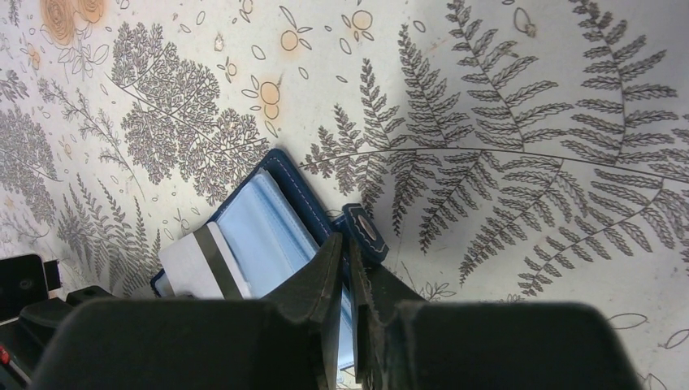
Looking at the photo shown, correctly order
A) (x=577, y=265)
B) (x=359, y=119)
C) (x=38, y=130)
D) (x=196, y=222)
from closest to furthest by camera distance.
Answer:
1. (x=577, y=265)
2. (x=359, y=119)
3. (x=196, y=222)
4. (x=38, y=130)

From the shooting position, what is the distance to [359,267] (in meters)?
0.104

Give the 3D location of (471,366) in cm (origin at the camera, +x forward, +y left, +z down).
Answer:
(3.0, -1.1, 1.5)

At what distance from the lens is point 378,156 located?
0.138 metres

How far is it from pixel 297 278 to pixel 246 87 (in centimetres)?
10.4

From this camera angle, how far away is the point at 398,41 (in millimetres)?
123

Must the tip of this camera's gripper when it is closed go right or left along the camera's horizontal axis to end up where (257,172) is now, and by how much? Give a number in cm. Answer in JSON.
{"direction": "left", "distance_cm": 4.2}

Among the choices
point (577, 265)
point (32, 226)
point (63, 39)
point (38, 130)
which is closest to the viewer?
point (577, 265)

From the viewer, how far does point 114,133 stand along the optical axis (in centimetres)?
22.5

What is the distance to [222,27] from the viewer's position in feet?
0.523

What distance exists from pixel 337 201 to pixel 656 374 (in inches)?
4.86

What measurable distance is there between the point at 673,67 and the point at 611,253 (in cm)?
5.4

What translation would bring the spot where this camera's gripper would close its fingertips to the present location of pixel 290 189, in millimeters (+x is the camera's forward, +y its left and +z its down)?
(14, 26, -23)

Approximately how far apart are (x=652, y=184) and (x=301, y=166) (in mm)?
123

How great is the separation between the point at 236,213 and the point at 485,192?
0.122 m

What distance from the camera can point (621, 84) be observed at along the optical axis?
0.097 m

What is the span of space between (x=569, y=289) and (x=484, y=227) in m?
0.033

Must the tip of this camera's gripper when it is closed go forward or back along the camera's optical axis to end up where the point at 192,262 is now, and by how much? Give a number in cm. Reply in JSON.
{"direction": "forward", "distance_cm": 5.3}

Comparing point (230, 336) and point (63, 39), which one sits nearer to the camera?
point (230, 336)

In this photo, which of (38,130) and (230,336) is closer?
(230,336)

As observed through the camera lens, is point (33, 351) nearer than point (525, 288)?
No

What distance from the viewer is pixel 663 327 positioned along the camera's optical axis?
0.348 ft

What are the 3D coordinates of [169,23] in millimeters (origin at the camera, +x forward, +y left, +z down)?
(175, 90, -89)

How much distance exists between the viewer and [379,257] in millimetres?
144

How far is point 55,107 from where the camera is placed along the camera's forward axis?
25.3cm

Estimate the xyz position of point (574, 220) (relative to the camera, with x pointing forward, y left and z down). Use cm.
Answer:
(11.1, -7.2, 0.7)

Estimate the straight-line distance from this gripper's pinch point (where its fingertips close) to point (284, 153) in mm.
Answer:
49
